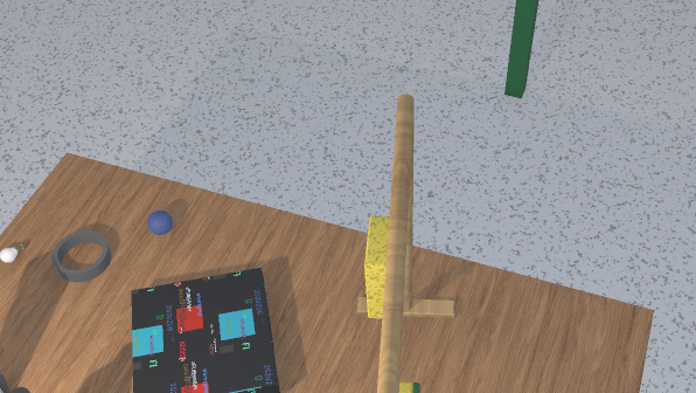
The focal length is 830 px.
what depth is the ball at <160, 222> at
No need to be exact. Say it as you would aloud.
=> one hundred forty-seven centimetres
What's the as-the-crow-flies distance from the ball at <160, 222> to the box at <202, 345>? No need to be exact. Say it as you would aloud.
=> twenty-seven centimetres
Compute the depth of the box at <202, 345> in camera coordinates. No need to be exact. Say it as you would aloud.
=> one hundred thirty centimetres
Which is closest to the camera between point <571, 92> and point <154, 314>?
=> point <154, 314>
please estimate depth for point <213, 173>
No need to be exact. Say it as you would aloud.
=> two hundred sixty-two centimetres
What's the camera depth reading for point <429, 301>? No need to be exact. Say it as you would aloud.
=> one hundred thirty-six centimetres
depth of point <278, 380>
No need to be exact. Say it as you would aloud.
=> one hundred thirty centimetres
